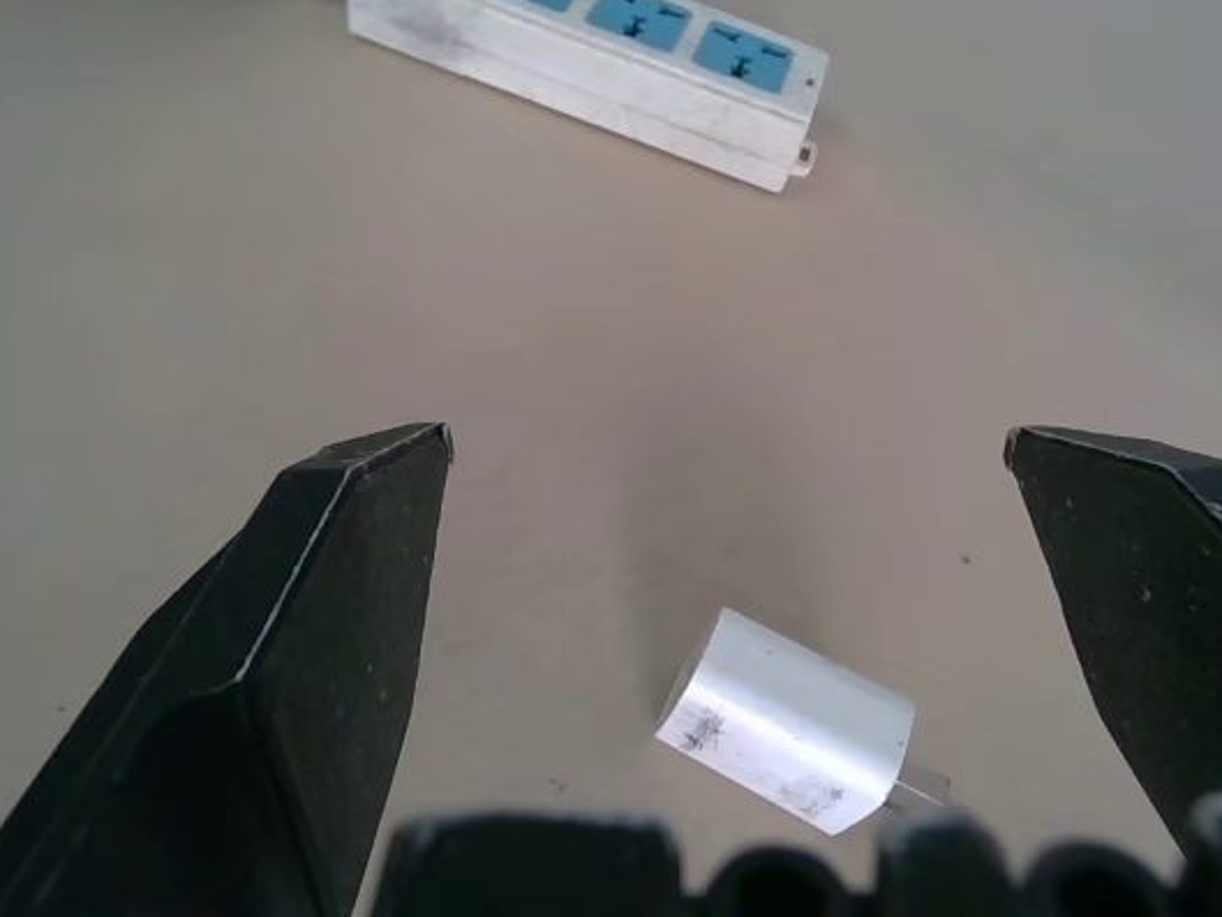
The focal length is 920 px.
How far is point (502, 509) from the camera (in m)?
0.232
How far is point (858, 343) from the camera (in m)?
0.303
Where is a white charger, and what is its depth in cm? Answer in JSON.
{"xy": [786, 717], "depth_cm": 18.5}
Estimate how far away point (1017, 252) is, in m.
0.355
